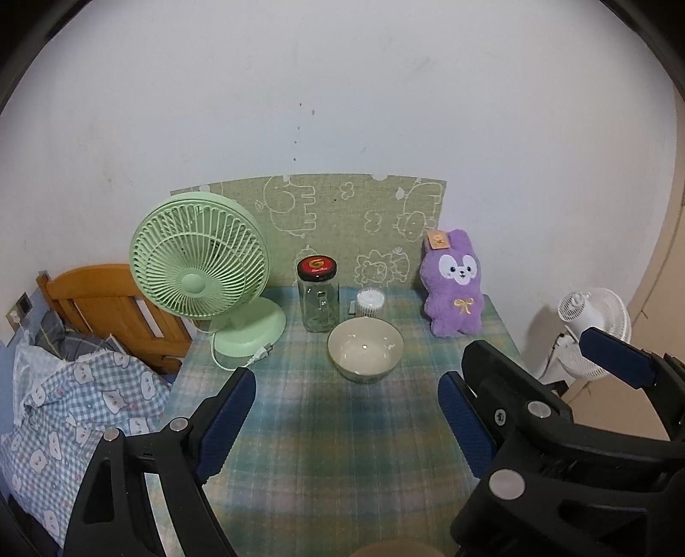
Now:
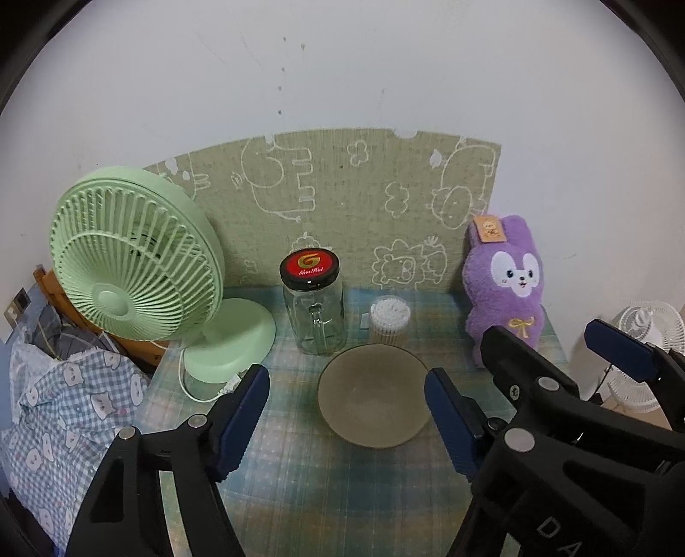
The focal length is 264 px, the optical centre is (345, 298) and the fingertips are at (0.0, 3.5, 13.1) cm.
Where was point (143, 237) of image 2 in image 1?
[224, 236]
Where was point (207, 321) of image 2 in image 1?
[253, 298]
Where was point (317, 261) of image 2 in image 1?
[322, 263]
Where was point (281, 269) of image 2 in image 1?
[298, 268]
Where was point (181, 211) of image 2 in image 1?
[248, 220]
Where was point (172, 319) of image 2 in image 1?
[236, 293]
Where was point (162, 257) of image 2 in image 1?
[237, 248]
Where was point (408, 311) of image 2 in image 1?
[383, 298]
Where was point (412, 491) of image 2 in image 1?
[397, 416]
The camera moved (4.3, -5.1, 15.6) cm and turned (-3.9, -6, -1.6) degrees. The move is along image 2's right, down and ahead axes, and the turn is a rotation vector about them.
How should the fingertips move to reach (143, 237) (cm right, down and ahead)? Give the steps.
Same point in image 1: (224, 236)
Lens distortion: too large to triangulate
Estimated depth ≈ 15.1 cm
Right of the camera ≈ -15.2 cm
Down from the camera ≈ -4.6 cm
From the fingertips = (right, down, depth) − fingertips = (-15.2, -4.6, 15.1) − (0.0, 3.5, 13.1) = (-15.2, -8.1, 2.0) cm
Between the fingers? no
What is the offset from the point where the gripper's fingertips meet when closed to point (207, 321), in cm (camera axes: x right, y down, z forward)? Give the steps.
Same point in image 1: (253, 298)
Lens distortion: too large to triangulate
Estimated depth ≈ 25.9 cm
Right of the camera ≈ -15.1 cm
Down from the camera ≈ 2.5 cm
From the fingertips = (right, down, depth) − fingertips = (-15.1, 2.5, 25.9) − (0.0, 3.5, 13.1) = (-15.1, -1.0, 12.8) cm
Between the fingers? no
